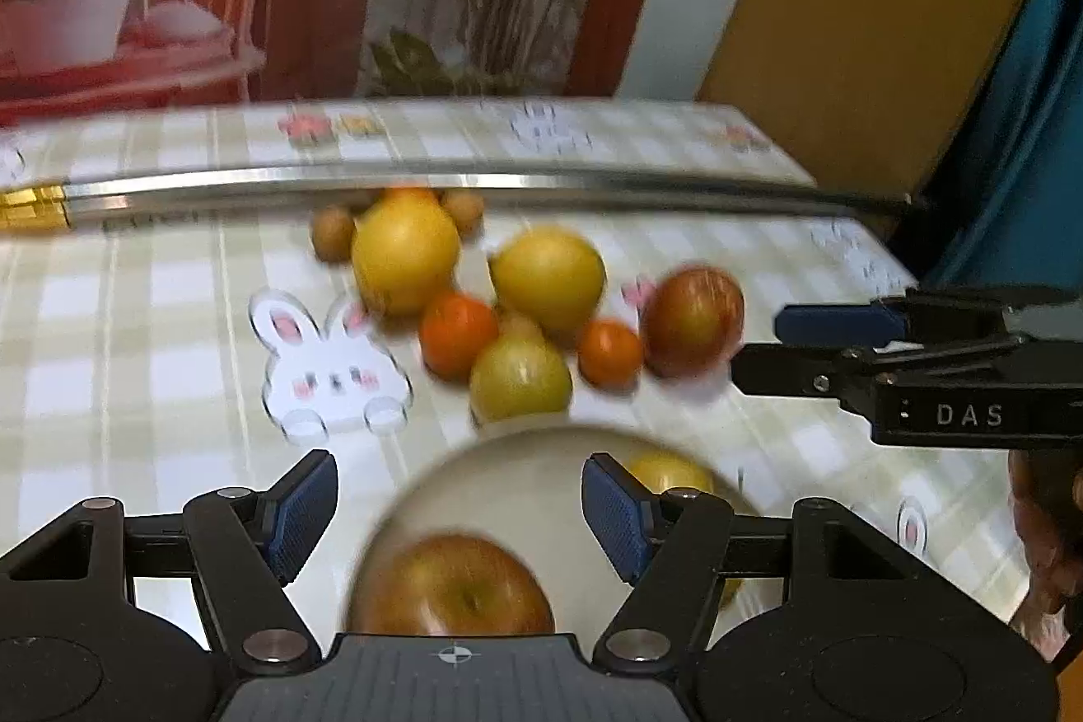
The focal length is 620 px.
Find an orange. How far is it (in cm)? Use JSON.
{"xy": [456, 328], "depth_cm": 29.0}
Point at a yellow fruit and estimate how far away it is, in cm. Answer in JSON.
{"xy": [406, 242], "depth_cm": 30.1}
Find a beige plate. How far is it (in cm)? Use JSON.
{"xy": [511, 488], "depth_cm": 25.6}
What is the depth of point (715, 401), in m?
0.33
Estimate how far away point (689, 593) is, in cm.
7.0
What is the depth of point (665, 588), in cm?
7.1
